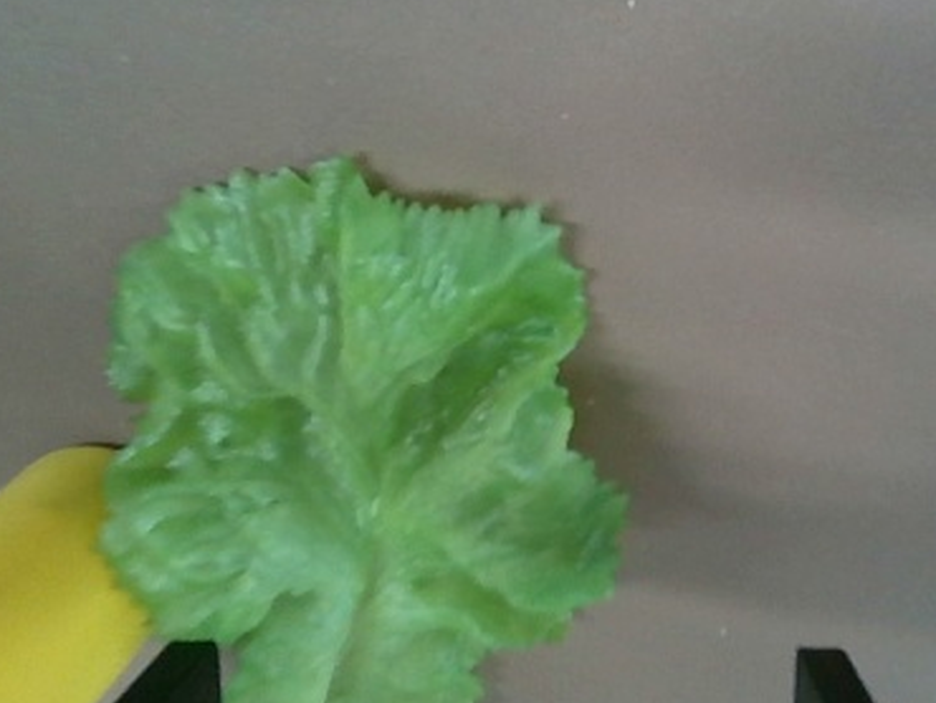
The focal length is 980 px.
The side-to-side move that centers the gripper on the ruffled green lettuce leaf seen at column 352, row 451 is four centimetres to the left.
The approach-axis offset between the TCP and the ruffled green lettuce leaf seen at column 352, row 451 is five centimetres.
